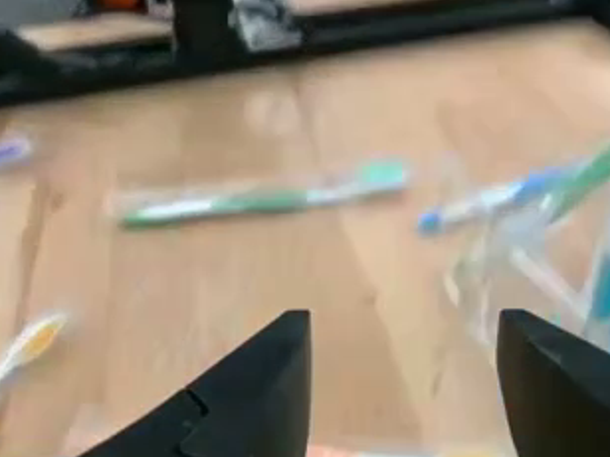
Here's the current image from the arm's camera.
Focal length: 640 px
Find the depth of point [383, 256]. Tell me briefly. Along the camera's viewing axis, point [383, 256] is 37.5 cm out.
Find the depth of point [337, 291]. Tell me briefly. Along the camera's viewing axis, point [337, 291] is 35.7 cm out.
Find the depth of point [506, 119]. Tell me briefly. Along the camera's viewing axis, point [506, 119] is 48.0 cm out.
Find the depth of point [304, 38]. Tell me briefly. Along the camera's viewing axis, point [304, 38] is 58.0 cm out.
